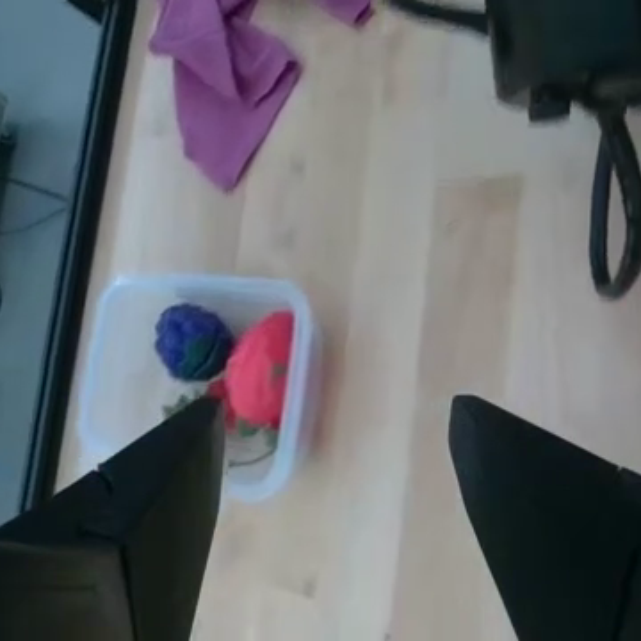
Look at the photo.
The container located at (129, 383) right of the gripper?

nope

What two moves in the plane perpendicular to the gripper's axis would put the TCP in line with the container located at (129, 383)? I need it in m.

0.126m to the left; 0.124m down

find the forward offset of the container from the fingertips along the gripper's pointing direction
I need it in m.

roughly 0.277m

